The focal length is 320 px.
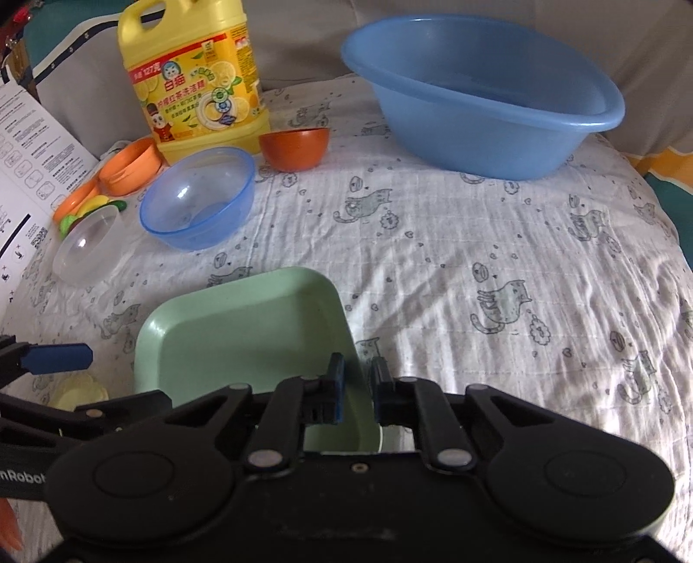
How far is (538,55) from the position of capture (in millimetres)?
264

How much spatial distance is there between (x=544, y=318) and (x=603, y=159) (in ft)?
0.828

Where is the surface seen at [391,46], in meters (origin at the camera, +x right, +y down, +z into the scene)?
(0.037, -0.272, 0.289)

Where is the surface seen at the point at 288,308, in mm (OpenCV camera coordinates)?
(-41, 13, 187)

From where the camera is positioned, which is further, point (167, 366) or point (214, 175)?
point (214, 175)

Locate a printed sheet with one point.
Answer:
(30, 143)

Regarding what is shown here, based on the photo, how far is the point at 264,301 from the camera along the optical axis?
0.625 feet

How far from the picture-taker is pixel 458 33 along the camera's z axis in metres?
0.294

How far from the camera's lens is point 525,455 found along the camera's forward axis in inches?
2.02

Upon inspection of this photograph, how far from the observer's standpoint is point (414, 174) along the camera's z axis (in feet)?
0.871

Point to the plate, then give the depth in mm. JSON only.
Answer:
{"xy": [243, 328], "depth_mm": 182}

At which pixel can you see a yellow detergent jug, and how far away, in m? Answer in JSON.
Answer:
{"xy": [195, 82], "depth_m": 0.246}

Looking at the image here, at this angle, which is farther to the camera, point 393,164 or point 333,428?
point 393,164

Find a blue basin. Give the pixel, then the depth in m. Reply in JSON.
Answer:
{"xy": [484, 100], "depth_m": 0.168}

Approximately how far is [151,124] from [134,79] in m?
0.064

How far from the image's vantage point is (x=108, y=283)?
0.237 meters

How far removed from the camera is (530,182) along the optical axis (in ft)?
0.820

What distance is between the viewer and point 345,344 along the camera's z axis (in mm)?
168

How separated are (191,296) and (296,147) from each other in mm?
152

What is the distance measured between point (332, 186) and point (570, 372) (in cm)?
23.2

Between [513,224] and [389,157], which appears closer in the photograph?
[513,224]
